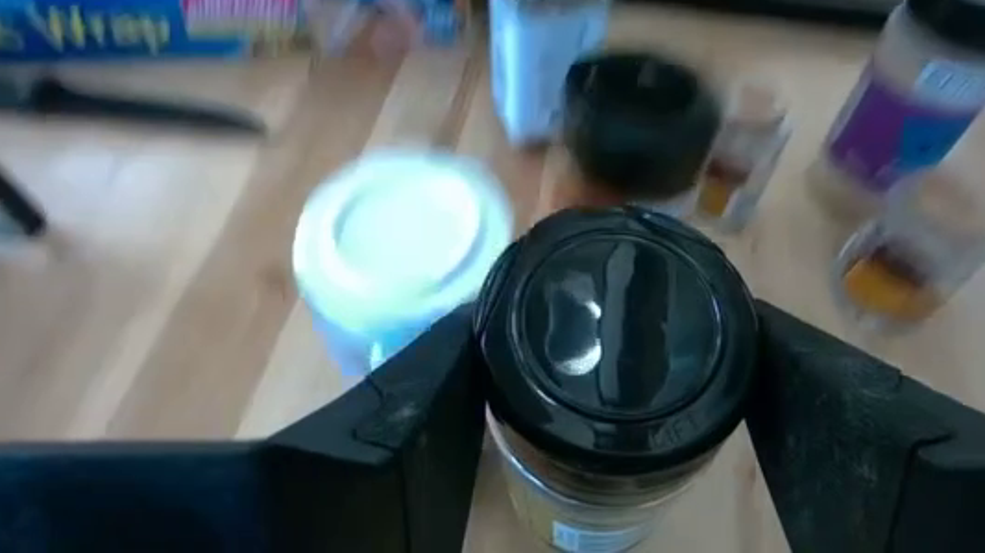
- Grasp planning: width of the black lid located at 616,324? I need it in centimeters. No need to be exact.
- Around 4 centimeters across.
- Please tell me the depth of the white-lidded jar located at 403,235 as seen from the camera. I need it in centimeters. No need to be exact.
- The depth is 12 centimeters.
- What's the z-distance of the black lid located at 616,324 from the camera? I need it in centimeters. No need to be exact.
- It's roughly 9 centimeters from the lens.
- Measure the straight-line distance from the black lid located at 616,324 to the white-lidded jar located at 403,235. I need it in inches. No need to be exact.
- They're about 2 inches apart.
